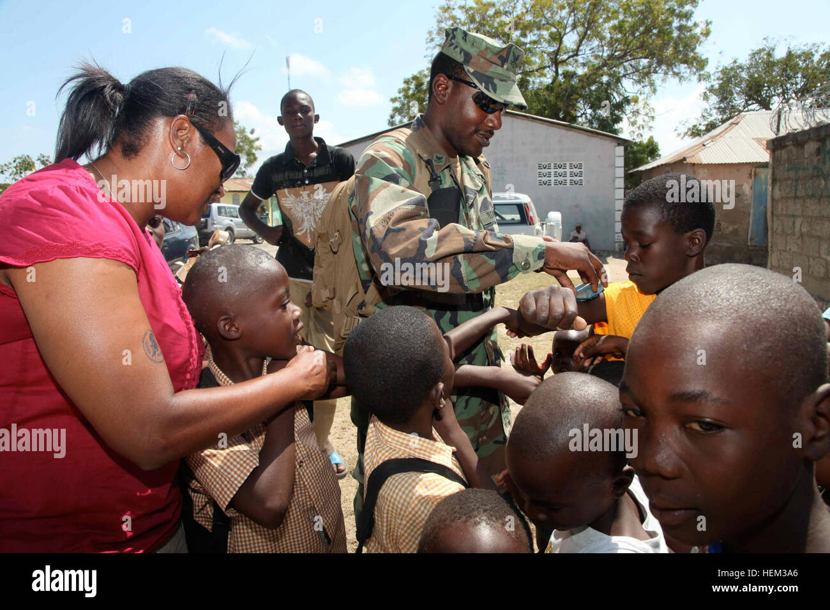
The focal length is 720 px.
Please tell me the depth of the black sunglasses at (x=214, y=143) as seen from the camera. [meters] Answer: Around 1.33 m
Give the depth of the teenage boy in black polo shirt at (x=299, y=221) relative to the camera. [meters] Answer: Around 2.79 m
Need the farther of the soldier in camouflage uniform and the camouflage sleeve at (x=423, y=233) from the camera. Answer: The soldier in camouflage uniform
Estimate the camera's range to the camouflage cap. [meters] Answer: Around 1.74 m
From the camera's point of view, which is nearer: the surface at (x=594, y=468) or the surface at (x=27, y=269)? Answer: The surface at (x=27, y=269)
